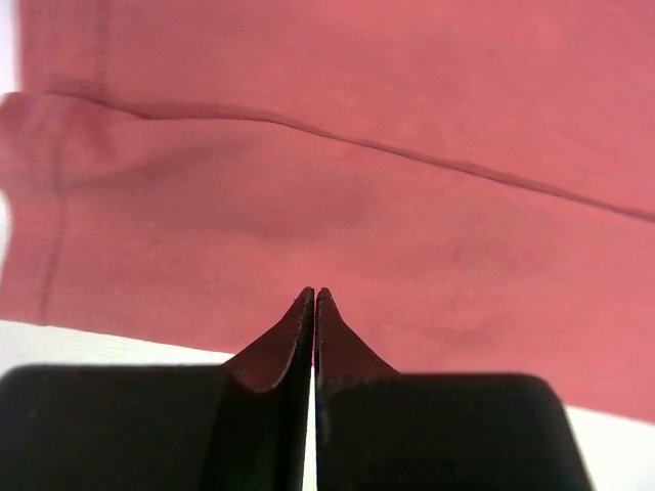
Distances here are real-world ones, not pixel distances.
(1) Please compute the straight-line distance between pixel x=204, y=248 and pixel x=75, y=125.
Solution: 69 mm
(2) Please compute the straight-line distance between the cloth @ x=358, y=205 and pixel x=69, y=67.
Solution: 121 mm
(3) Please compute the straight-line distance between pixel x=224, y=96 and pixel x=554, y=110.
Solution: 130 mm
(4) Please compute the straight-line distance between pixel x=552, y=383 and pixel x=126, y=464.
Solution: 258 mm
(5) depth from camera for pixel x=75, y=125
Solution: 153 mm
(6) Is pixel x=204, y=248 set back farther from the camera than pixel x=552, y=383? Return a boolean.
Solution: False
